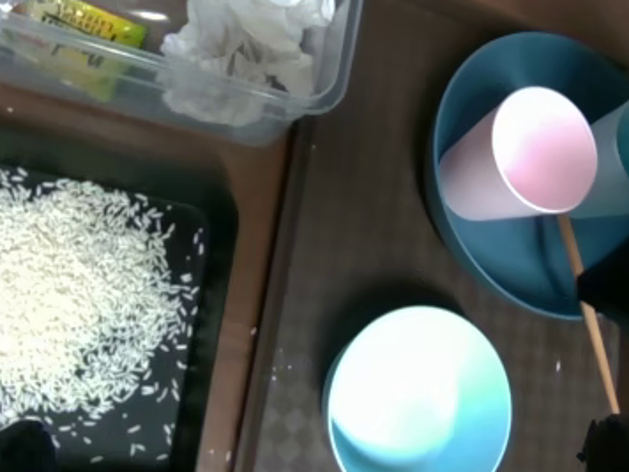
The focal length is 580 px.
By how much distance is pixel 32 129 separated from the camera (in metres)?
0.34

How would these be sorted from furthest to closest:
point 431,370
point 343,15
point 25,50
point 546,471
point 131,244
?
point 546,471 > point 431,370 > point 131,244 > point 343,15 > point 25,50

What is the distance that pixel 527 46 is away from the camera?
0.40 metres

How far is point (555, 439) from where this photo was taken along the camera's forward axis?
40.8 centimetres

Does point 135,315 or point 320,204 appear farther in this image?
point 320,204

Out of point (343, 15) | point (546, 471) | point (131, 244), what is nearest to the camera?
point (343, 15)

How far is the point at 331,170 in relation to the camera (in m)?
0.39

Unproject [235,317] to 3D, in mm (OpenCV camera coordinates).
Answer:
(-48, 50, 353)

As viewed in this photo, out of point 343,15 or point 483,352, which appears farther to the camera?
point 483,352

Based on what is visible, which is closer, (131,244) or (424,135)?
(131,244)

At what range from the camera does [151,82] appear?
0.30 meters

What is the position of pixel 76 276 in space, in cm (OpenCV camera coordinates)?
(-13.5, 2.3, 32.6)

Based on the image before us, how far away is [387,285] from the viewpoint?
1.272ft

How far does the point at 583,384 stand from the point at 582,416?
0.02 m

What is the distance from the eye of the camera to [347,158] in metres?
0.40

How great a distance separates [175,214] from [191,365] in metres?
0.09

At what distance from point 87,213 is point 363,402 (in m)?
0.20

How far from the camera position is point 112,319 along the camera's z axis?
0.33 metres

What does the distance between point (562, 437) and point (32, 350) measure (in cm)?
35.8

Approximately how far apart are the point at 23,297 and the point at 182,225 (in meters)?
0.10

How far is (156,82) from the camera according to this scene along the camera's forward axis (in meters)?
0.29

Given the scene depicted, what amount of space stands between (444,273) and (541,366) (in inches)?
4.02

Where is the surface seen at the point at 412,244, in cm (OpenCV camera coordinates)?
(6.8, 0.6, 39.9)
